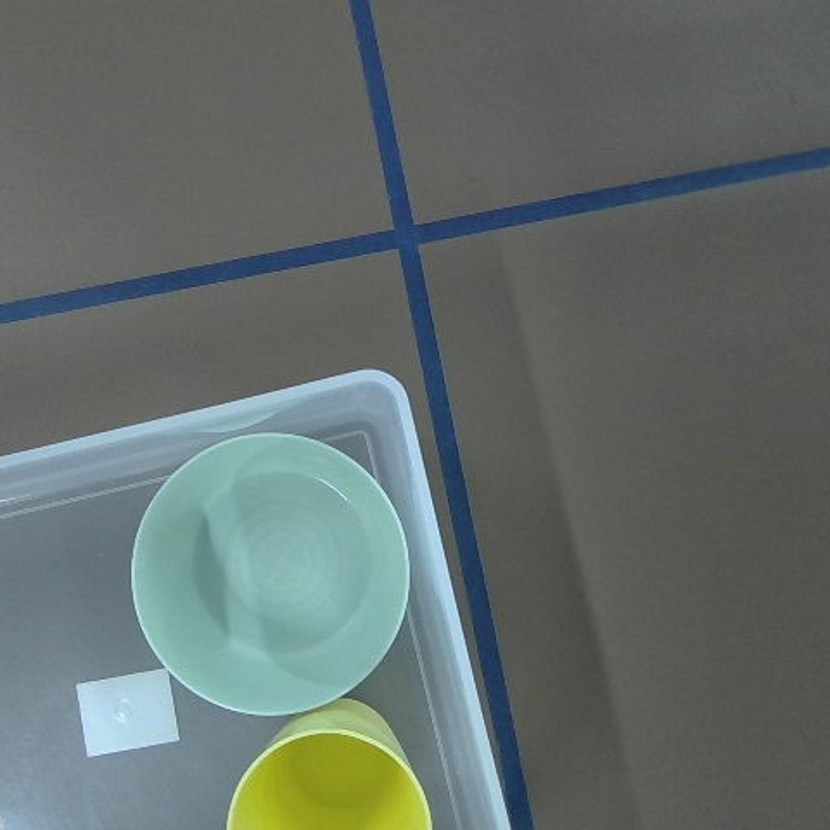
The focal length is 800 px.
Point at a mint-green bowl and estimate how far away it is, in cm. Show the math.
Location: (272, 571)
Edge pixels: (271, 433), (271, 715)
Size in the image = 715 - 433 = 282 px
Real size ≈ 12.4 cm
Depth = focal length · real size / size in the image = 800 · 12.4 / 282 = 35.2 cm
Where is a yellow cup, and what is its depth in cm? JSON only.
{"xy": [327, 782], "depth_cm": 37.8}
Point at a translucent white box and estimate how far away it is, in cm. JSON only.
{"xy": [94, 445], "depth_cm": 29.9}
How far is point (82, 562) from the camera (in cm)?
38.9
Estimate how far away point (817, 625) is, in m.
0.384
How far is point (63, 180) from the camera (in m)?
0.402
